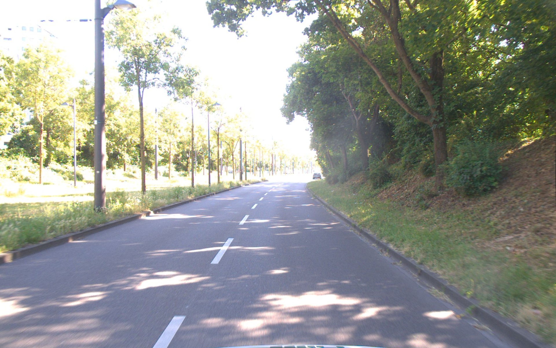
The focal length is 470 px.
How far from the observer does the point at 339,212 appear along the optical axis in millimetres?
16960

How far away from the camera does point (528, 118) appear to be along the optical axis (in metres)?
17.5

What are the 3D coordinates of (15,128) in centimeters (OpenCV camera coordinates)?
(-2640, -406, 4623)

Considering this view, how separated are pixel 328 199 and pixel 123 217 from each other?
11.3 metres

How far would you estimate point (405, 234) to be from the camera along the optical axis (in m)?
9.31

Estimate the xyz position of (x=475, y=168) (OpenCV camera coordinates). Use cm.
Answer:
(453, -6, 1100)

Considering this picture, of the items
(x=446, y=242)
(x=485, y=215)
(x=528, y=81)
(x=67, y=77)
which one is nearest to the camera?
(x=446, y=242)

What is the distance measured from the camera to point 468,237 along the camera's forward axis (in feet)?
27.1

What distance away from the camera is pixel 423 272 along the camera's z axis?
7057 millimetres

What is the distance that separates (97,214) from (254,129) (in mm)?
45237

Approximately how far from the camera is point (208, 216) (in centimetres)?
1635

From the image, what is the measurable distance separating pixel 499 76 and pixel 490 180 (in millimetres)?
6128

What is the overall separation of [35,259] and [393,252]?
6368 mm

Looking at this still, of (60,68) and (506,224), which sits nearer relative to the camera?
(506,224)

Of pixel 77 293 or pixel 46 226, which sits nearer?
pixel 77 293

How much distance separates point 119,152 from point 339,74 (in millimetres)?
60274

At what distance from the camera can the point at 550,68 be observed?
42.1 ft

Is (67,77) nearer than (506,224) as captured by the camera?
No

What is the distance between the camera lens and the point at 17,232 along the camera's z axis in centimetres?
902

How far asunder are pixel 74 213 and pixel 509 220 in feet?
31.9

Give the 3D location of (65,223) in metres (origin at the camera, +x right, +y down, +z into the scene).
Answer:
(-4.81, 1.10, 10.36)

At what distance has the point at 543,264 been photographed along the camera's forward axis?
6.04m

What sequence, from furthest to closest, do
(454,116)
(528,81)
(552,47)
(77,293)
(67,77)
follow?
(67,77) → (454,116) → (528,81) → (552,47) → (77,293)
